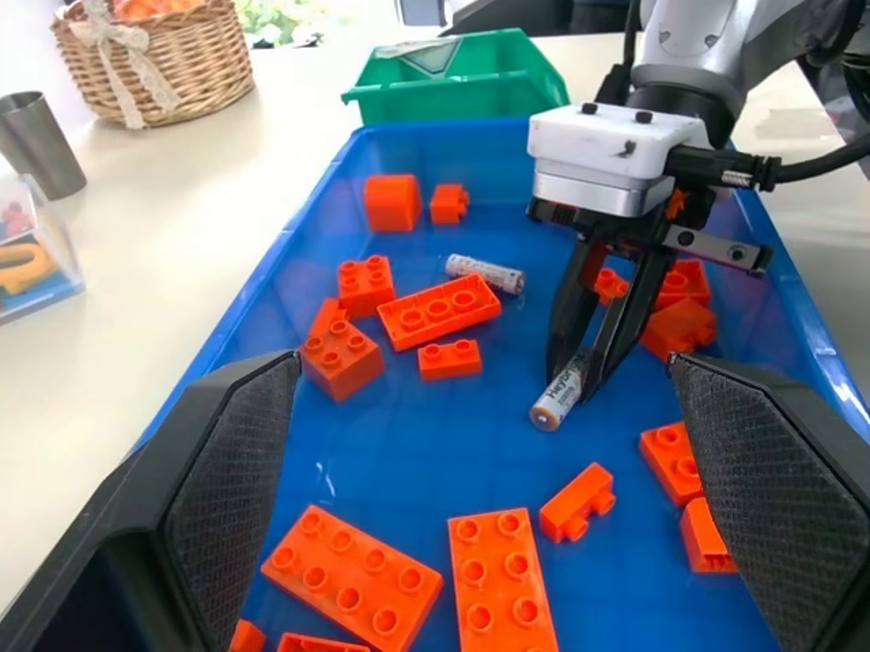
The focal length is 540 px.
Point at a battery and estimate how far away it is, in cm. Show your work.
Location: (509, 279)
Endpoints: (446, 264), (523, 284)
Span in pixels = √((523 - 446)² + (284 - 264)²) = 80 px
Real span ≈ 4.7 cm
Depth = focal length · real span / span in pixels = 540 · 4.7 / 80 = 31.7 cm
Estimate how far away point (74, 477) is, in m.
0.255
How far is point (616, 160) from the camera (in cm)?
16.9
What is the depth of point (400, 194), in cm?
34.9
